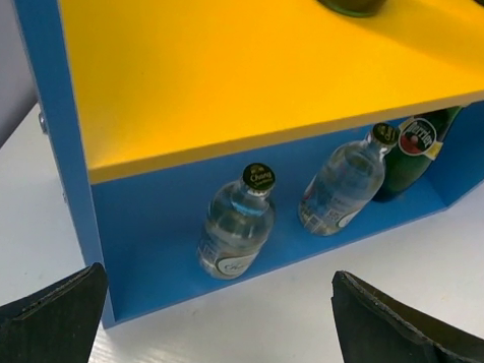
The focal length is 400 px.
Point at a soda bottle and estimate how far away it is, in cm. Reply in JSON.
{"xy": [240, 218], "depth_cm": 35.0}
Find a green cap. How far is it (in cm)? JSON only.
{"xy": [258, 176], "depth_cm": 32.3}
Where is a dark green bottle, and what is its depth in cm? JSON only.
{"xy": [423, 131], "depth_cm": 45.3}
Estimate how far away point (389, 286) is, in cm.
51.2
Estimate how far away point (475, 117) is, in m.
0.508
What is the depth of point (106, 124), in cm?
19.2
